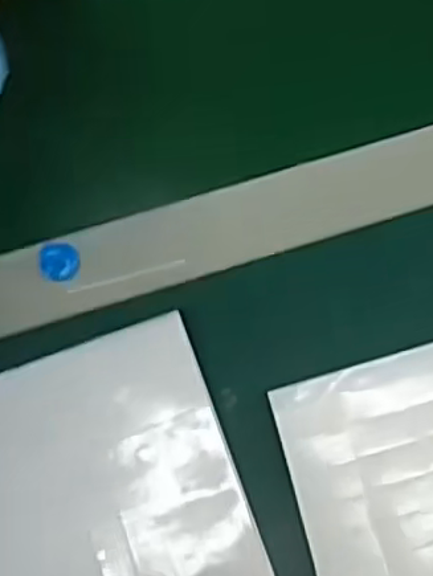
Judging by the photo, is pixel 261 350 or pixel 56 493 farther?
pixel 56 493

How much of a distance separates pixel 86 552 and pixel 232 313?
16.4 centimetres

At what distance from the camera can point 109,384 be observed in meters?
0.481

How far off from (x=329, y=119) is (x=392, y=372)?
331mm

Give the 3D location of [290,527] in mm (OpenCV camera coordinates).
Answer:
(34, 107, 355)

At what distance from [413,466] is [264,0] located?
1.359 feet

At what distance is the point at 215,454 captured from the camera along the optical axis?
359 mm

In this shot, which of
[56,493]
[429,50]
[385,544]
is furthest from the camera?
[429,50]

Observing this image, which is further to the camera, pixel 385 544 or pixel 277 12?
pixel 277 12

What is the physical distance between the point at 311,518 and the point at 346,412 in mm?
50

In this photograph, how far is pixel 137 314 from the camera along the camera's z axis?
1.277ft

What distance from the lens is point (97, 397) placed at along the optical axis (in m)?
0.474

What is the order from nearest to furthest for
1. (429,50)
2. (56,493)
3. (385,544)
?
1. (385,544)
2. (56,493)
3. (429,50)

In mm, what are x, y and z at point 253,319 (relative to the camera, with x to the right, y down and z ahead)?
(19, 16, 391)

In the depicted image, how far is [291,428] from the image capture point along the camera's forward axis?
0.362m

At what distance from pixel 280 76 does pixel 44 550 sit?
40.7cm

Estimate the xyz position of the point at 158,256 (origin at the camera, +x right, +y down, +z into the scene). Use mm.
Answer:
(-29, -16, 399)

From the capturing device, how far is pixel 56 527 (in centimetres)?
44.0

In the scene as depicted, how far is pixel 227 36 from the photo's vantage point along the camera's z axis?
642 mm

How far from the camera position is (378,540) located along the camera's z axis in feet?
1.172

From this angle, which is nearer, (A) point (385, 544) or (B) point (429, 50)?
(A) point (385, 544)

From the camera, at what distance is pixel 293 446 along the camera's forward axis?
0.360 metres

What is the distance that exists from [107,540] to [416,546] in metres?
0.180
